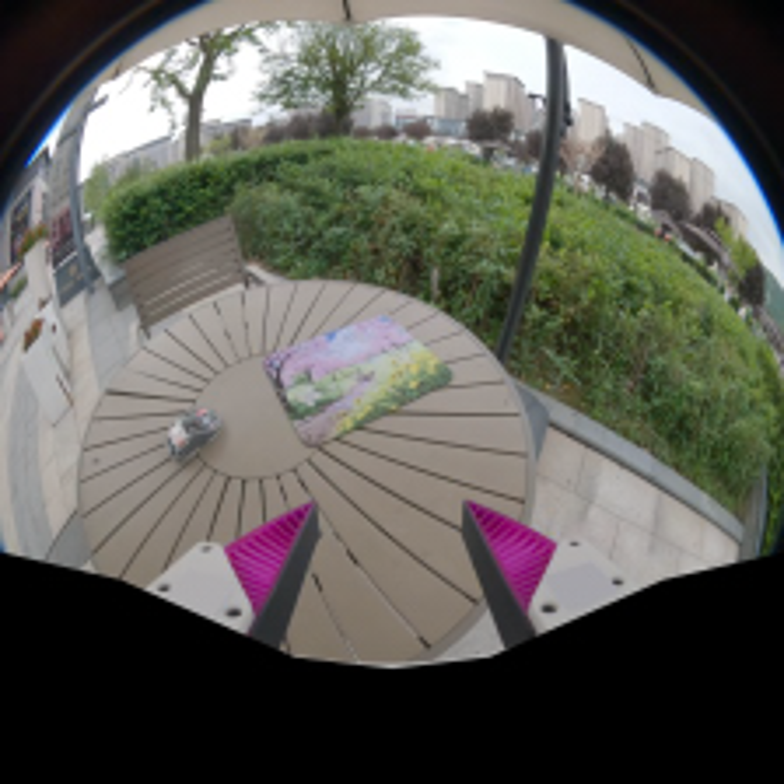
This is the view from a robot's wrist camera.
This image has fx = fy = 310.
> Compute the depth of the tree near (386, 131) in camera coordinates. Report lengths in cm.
395.4 cm
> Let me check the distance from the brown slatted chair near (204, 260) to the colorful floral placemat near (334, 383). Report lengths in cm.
93.5 cm
